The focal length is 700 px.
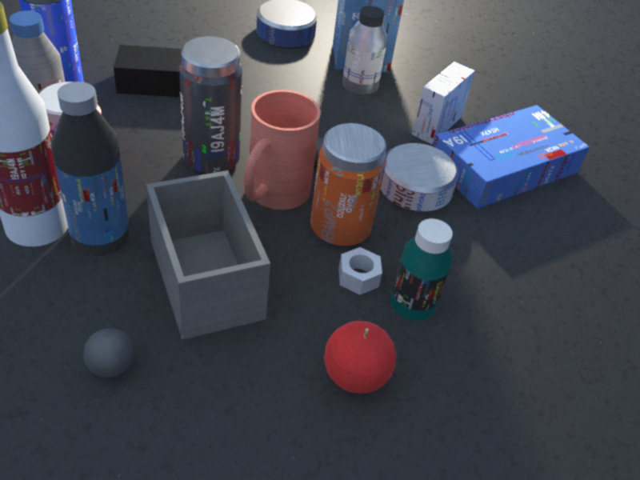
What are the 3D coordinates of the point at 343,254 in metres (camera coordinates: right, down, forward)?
(0.023, 0.014, 0.680)

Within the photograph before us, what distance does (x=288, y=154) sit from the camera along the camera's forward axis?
2.274 ft

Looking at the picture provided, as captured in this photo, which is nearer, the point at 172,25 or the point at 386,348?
the point at 386,348

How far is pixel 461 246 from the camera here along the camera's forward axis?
0.734m

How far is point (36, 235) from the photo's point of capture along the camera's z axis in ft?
2.178

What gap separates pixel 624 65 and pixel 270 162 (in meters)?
0.639

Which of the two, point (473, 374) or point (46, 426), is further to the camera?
point (473, 374)

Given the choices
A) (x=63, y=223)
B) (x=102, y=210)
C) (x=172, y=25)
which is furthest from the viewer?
(x=172, y=25)

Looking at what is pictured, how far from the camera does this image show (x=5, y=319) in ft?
2.002

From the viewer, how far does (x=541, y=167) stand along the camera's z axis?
2.595 feet

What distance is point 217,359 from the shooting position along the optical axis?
604 mm

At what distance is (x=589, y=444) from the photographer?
58.4 cm

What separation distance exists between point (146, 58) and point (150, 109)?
0.216 feet

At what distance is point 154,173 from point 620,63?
0.719m

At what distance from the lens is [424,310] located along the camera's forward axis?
0.648 m

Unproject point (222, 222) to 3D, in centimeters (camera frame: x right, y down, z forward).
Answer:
(-9.9, -1.8, 70.2)

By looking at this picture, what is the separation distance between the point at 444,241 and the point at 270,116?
0.812 feet
